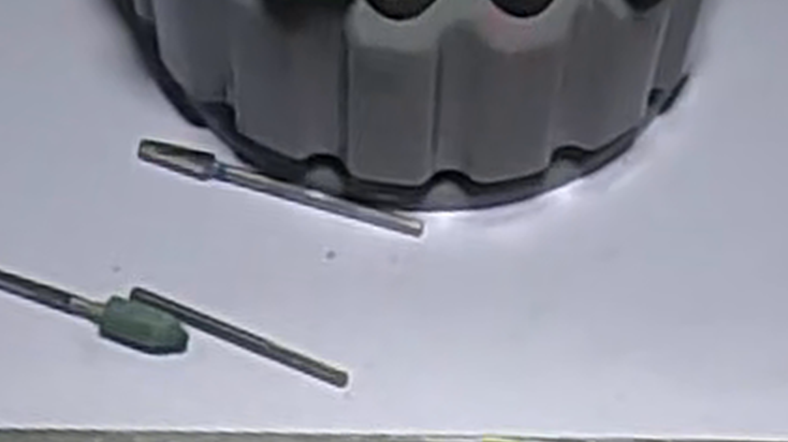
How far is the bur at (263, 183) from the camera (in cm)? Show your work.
Edges: (138, 148), (423, 229)
Actual size ≈ 5.0 cm
Apparent size = √((423 - 138)² + (229 - 148)²) = 296 px
Focal length ≈ 1460 px
Distance = focal length · actual size / apparent size = 1460 · 5.0 / 296 = 24.7 cm
